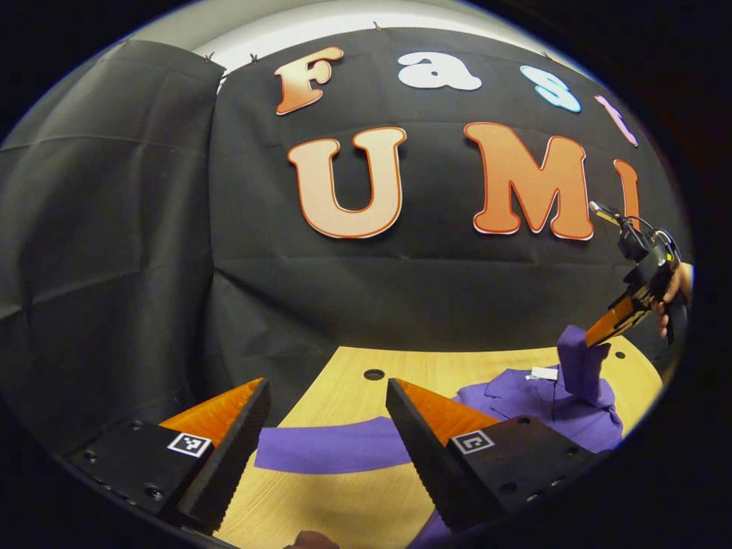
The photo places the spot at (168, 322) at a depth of 543 millimetres.
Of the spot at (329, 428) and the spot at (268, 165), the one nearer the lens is the spot at (329, 428).
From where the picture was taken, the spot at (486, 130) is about 476 millimetres away.
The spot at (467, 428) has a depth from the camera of 83 millimetres.
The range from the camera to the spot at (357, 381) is 564 millimetres.
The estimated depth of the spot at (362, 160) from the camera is 605 millimetres.
